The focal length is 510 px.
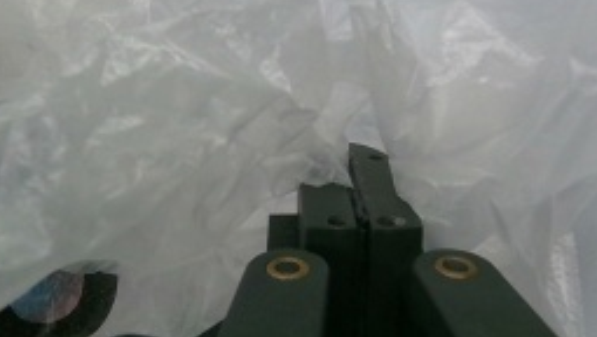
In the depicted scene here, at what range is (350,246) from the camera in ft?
0.285

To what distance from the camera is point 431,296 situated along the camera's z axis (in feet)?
0.235

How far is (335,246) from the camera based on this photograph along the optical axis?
8.7 cm

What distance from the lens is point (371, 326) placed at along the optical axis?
85 millimetres

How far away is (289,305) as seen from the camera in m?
0.070

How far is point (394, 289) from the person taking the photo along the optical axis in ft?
0.276
